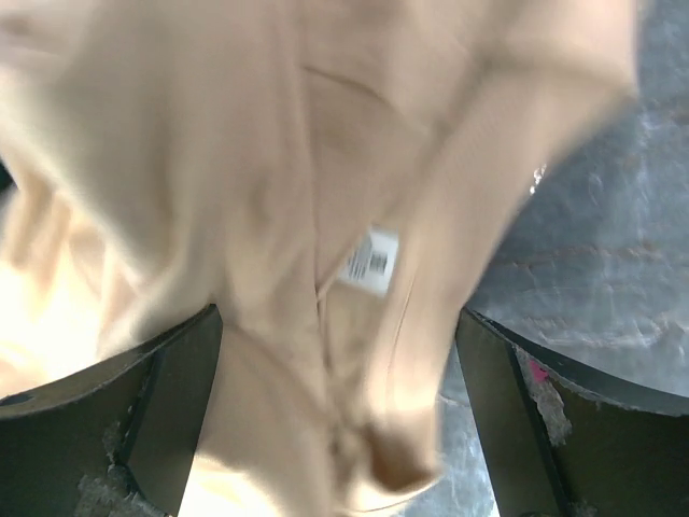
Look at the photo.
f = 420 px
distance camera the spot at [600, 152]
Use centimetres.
12.7 centimetres

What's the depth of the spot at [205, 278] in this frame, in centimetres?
15.7 centimetres

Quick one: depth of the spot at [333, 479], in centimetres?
18.3 centimetres

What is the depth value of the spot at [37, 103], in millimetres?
139 millimetres

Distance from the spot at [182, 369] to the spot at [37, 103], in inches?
4.1 inches

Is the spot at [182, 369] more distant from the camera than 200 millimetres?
No

